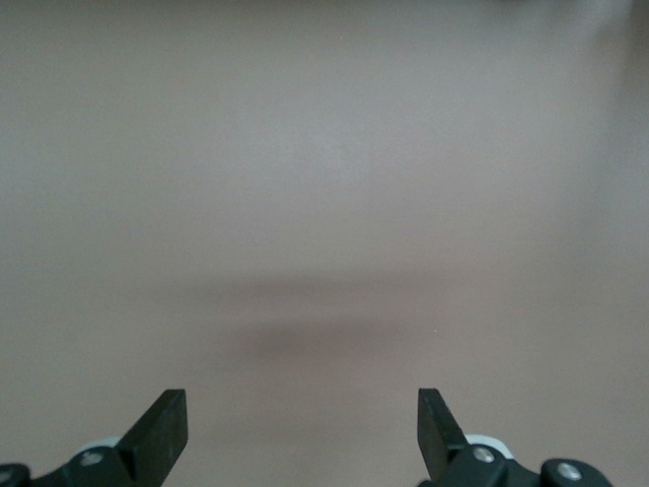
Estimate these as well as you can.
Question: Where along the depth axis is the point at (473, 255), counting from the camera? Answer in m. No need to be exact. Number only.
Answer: 0.58

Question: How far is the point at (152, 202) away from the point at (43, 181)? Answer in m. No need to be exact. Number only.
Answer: 0.15

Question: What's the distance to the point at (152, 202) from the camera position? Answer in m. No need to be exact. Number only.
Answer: 0.56

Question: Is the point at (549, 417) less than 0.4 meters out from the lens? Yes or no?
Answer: No.

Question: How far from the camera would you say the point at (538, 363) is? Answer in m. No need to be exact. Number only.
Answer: 0.61

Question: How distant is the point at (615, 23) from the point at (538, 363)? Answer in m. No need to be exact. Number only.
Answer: 0.51

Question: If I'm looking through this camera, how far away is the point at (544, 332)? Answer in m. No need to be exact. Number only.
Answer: 0.60

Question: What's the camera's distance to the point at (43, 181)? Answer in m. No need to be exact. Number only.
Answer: 0.55

